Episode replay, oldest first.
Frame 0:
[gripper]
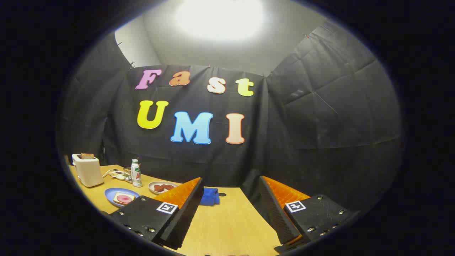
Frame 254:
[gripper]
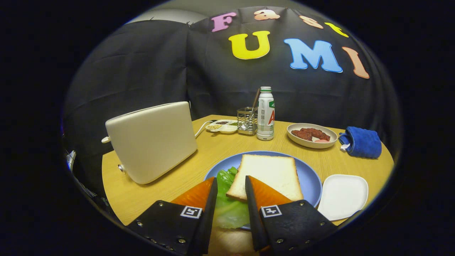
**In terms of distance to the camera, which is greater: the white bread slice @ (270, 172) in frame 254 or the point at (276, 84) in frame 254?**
The point at (276, 84) in frame 254

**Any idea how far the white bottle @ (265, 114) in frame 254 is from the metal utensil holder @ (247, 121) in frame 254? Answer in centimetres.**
11 centimetres

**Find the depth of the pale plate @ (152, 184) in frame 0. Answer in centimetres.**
55 centimetres

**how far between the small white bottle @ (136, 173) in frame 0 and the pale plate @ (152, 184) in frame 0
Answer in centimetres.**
15 centimetres

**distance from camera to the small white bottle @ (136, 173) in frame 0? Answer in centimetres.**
46 centimetres

